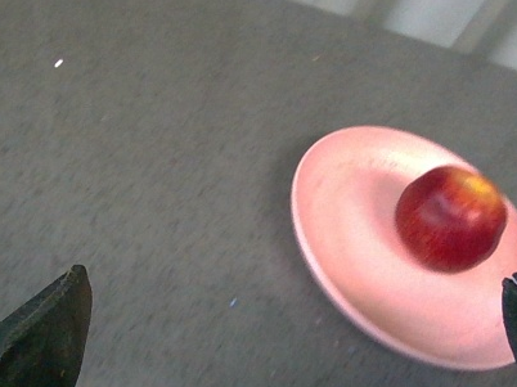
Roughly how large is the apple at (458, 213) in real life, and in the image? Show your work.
Real span ~ 7.9 cm
Edges: (408, 247), (496, 188)
Span in the image = sqrt((496 - 408)**2 + (247 - 188)**2) = 106 px
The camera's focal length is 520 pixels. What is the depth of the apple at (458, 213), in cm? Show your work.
Distance = focal length * real span / span in the image = 520 * 7.9 / 106 = 38.8 cm
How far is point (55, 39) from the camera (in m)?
0.467
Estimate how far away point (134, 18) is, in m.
0.523
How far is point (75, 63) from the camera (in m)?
0.452
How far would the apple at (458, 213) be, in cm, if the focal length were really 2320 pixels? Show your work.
Distance = focal length * real span / span in the image = 2320 * 7.9 / 106 = 172.9 cm
